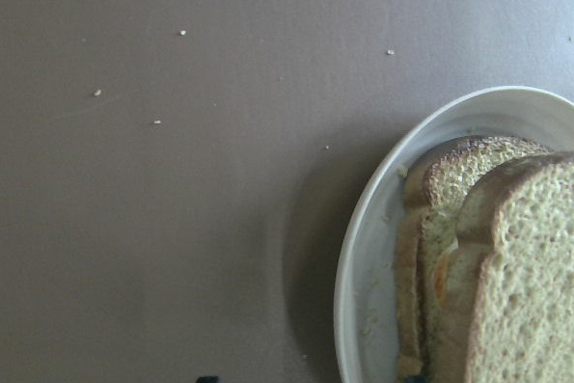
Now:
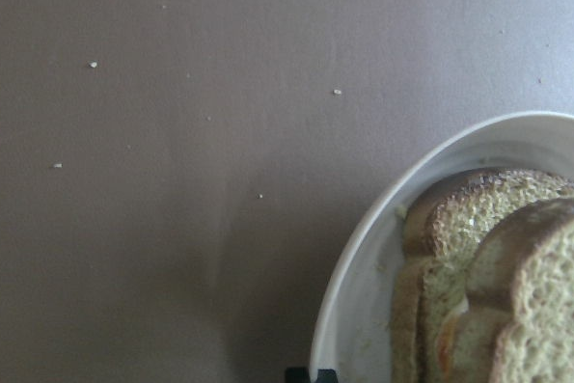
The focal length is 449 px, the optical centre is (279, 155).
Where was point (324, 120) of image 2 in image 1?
[379, 78]
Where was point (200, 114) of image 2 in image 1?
[273, 74]
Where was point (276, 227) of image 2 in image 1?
[341, 174]
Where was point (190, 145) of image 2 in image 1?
[266, 102]
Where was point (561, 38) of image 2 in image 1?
out of view
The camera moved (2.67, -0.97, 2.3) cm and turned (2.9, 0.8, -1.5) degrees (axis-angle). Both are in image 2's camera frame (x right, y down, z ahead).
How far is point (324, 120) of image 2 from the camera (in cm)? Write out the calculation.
Match in image 1: (379, 78)
Lens distortion: small
Corrected for the turn = (379, 78) rotated by (-2.9, -0.8, 1.5) degrees = (373, 104)
Shift in x = 373 - 324 = 49 px
Pixels from centre = 373 - 279 = 94 px
Depth = (focal length · move right - pixels from centre · move ahead) / shift = (449 · 2.67 - 94 · 2.3) / 49 = (1198.83 - 216.2) / 49 = 982.63 / 49 = 20.1 cm
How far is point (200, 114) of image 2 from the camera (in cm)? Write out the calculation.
Match in image 1: (273, 74)
Lens distortion: small
Corrected for the turn = (273, 74) rotated by (-2.9, -0.8, 1.5) degrees = (269, 97)
Shift in x = 269 - 200 = 69 px
Pixels from centre = 269 - 279 = -10 px
Depth = (focal length · move right - pixels from centre · move ahead) / shift = (449 · 2.67 - (-10) · 2.3) / 69 = (1198.83 - (-23)) / 69 = 1221.83 / 69 = 17.7 cm
